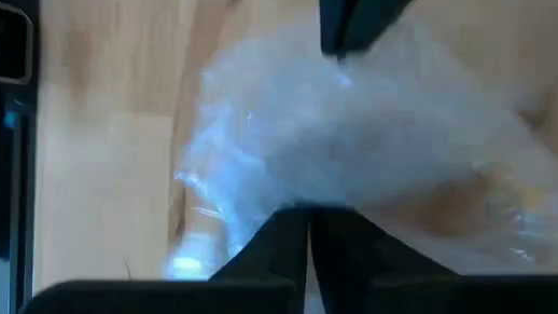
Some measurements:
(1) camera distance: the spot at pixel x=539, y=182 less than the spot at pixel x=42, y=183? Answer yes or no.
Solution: yes
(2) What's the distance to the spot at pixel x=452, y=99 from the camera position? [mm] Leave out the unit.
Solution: 159
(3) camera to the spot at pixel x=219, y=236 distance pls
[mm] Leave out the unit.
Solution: 199
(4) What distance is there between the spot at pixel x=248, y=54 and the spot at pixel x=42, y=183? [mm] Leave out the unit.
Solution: 160
